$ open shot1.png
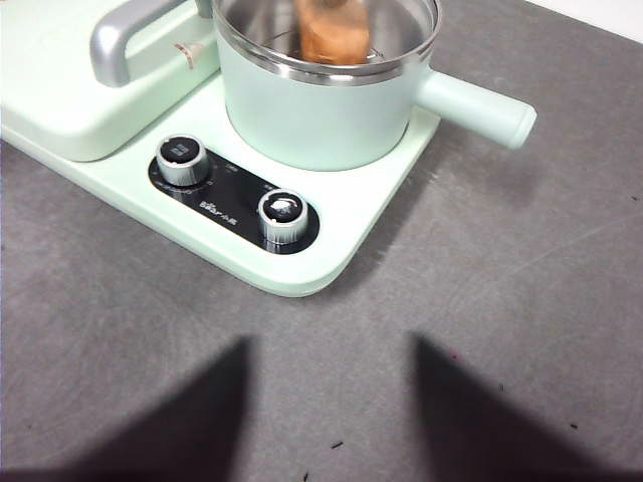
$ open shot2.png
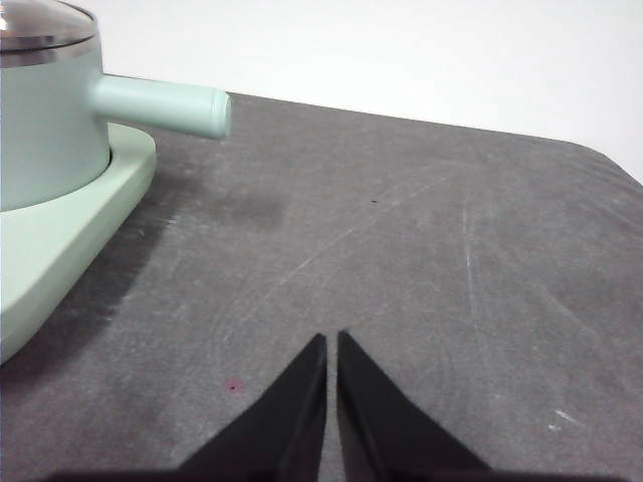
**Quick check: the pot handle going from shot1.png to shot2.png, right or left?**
Left

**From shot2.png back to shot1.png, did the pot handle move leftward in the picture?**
No

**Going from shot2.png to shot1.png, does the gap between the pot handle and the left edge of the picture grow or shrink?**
Grow

